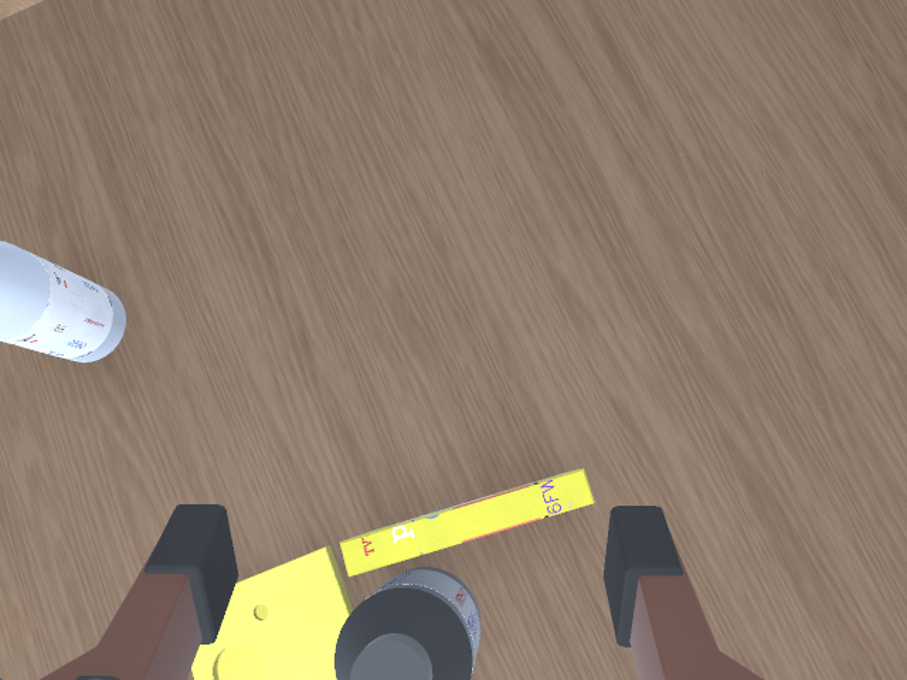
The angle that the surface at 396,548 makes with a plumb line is 90 degrees.
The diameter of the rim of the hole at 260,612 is 0.3 in.
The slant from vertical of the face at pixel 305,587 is 90 degrees.
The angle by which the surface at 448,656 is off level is 56 degrees.
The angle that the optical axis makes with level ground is 79 degrees.
